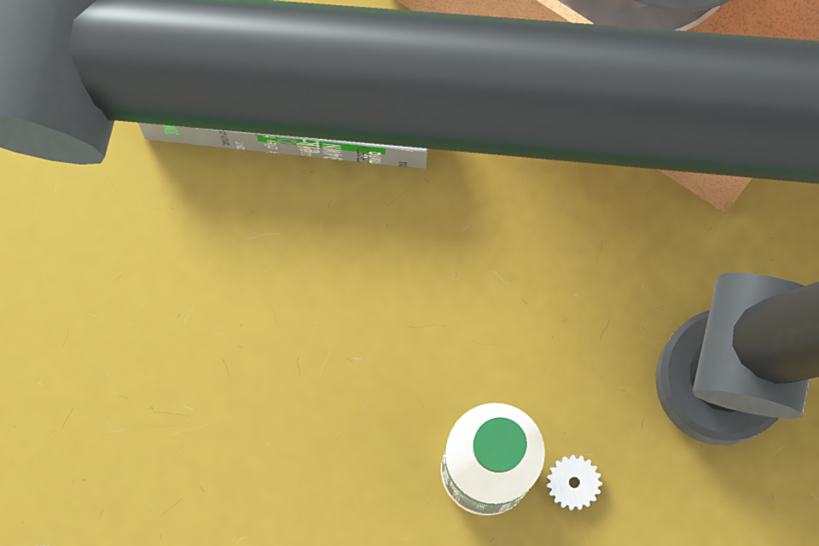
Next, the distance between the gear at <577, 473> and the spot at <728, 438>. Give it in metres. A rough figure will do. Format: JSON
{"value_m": 0.1}
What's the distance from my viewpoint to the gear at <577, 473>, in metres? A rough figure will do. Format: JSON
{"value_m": 1.4}
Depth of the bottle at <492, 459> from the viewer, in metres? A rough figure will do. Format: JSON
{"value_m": 1.2}
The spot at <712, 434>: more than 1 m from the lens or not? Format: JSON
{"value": true}
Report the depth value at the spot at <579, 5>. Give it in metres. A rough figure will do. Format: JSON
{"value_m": 1.4}
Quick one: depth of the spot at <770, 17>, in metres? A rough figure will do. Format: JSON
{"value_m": 1.5}
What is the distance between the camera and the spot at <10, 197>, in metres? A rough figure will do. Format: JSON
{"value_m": 1.4}
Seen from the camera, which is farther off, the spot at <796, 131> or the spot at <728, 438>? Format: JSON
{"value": "spot at <728, 438>"}
